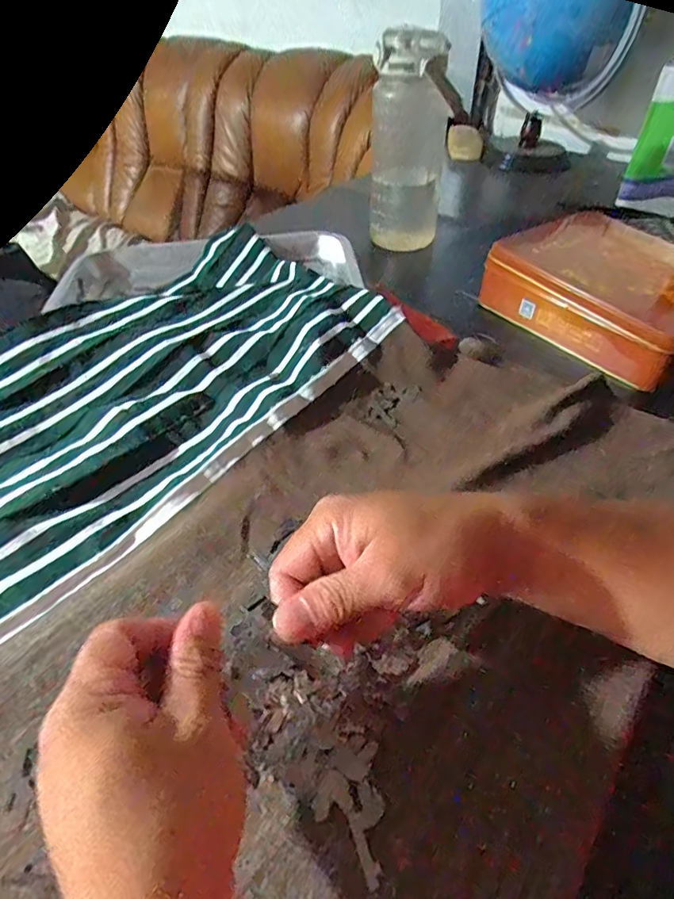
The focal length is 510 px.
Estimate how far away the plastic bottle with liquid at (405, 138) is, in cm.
69.5
